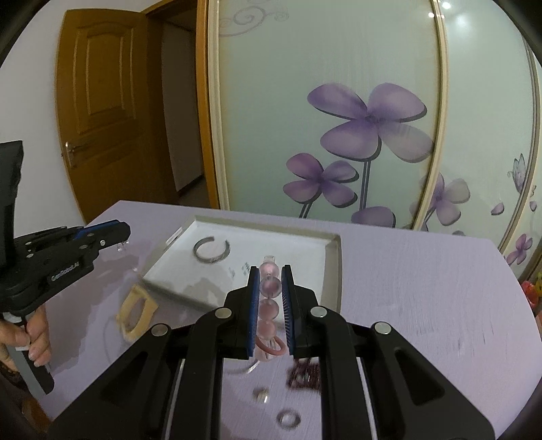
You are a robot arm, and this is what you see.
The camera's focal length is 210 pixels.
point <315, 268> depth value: 32.3 cm
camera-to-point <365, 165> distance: 66.5 cm
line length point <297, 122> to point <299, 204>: 31.8 cm
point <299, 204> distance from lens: 80.9 cm
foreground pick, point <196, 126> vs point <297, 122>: point <297, 122>
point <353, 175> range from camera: 69.6 cm
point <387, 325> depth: 6.4 cm
